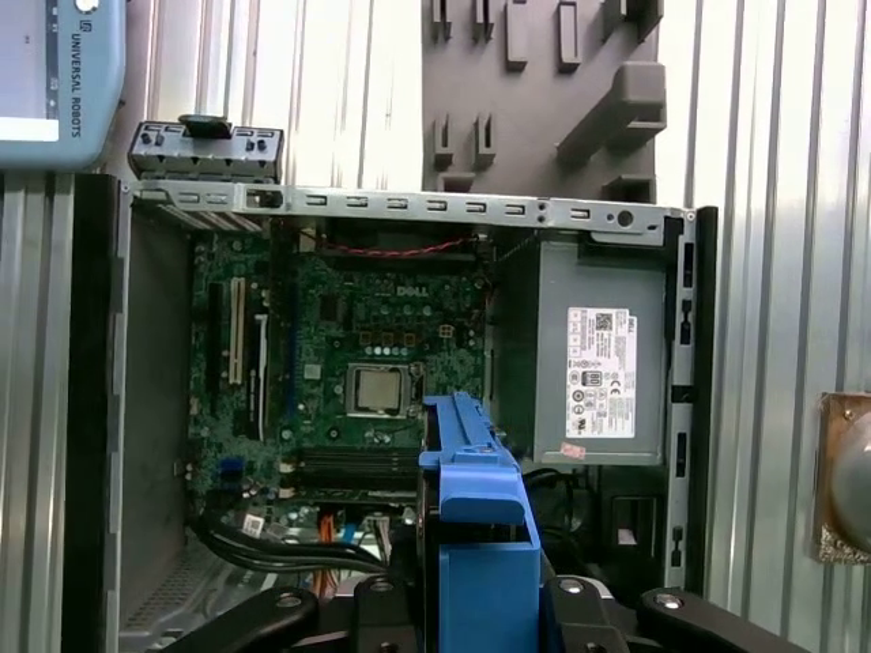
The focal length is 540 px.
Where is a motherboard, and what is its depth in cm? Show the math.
Position in the image: (321, 346)
Opposite edges: (191, 363), (484, 370)
Span in pixels = sqrt((484 - 191)^2 + (370 - 363)^2) = 293 px
True span ≈ 24.3 cm
Distance from the camera = focal length * true span / span in pixels = 540 * 24.3 / 293 = 44.8 cm
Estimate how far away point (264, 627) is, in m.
0.09
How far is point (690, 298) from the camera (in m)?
0.31
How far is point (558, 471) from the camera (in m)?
0.47
